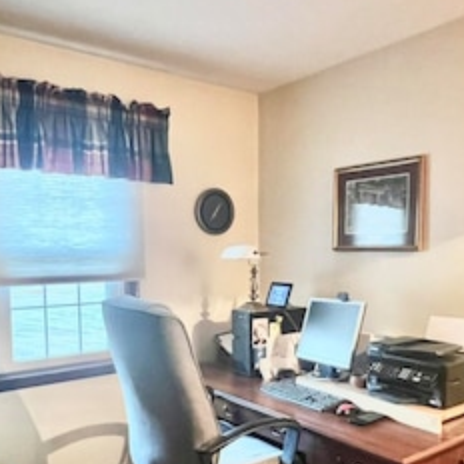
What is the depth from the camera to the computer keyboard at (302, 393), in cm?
223.8
